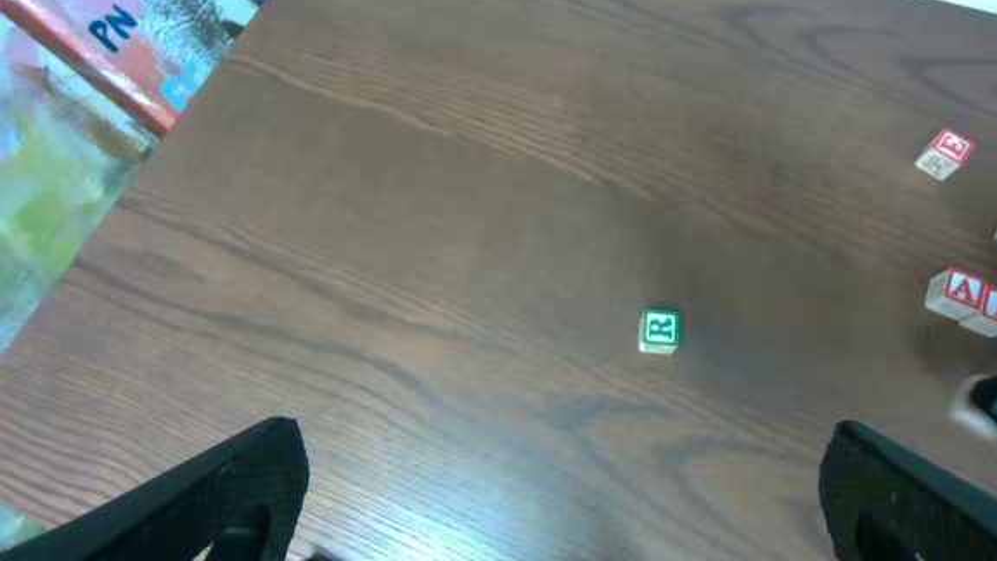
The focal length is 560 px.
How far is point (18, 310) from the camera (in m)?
0.756
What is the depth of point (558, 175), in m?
0.555
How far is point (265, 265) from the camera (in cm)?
53.2
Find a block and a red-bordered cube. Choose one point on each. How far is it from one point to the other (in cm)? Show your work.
Block: at (944, 156), depth ~ 51.7 cm
Red-bordered cube: at (956, 290), depth ~ 46.6 cm
Offset across the image ~ 12.2 cm
Depth offset = 51.7 - 46.6 = 5.1 cm
Distance = sqrt(offset across the image**2 + depth offset**2) = sqrt(12.2**2 + 5.1**2) = 13.2 cm
